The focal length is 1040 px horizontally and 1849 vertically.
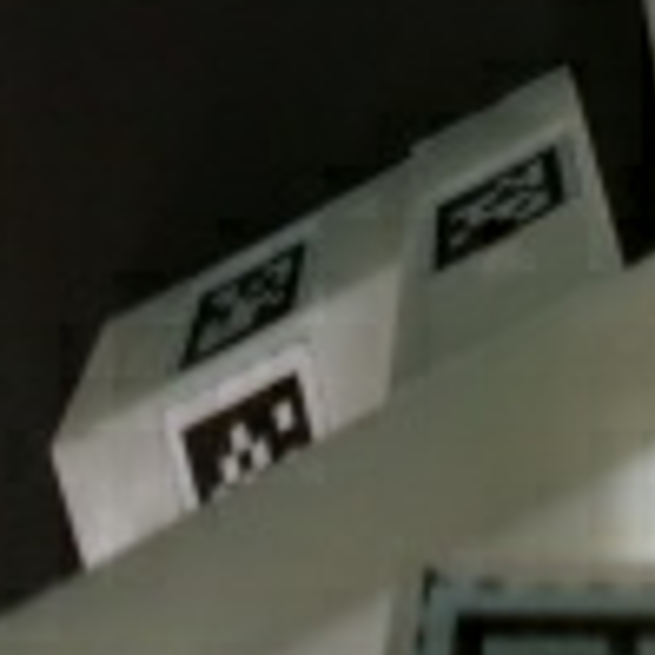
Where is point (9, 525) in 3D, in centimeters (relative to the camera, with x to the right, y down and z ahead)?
(-6.1, 2.2, 21.7)

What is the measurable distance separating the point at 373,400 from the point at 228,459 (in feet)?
0.080

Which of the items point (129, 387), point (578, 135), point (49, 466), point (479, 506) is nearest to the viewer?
point (479, 506)

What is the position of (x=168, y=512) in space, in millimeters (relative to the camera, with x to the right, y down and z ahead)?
(-26, 17, 179)

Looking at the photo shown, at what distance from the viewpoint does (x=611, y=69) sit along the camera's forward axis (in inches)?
7.33

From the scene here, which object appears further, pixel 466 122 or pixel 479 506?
pixel 466 122

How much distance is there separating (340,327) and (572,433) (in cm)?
7.1

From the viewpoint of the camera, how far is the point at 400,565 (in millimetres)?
104

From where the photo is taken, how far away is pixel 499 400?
115mm

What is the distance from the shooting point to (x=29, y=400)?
21.1 centimetres

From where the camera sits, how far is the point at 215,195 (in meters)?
0.200

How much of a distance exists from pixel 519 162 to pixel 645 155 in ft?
0.119

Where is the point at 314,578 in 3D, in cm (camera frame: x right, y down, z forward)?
(-0.1, 1.5, 10.9)

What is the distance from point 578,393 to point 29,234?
0.127 metres

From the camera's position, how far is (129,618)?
0.399ft

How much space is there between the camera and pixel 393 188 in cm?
18.9

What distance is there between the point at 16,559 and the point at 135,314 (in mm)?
40

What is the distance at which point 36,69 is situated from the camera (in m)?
0.199

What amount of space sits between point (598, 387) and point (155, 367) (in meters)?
0.095

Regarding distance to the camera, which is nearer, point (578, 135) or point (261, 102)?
point (578, 135)

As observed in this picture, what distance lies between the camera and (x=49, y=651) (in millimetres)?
125

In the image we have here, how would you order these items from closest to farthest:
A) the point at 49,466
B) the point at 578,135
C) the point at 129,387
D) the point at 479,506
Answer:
the point at 479,506
the point at 578,135
the point at 129,387
the point at 49,466

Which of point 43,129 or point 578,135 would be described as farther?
point 43,129
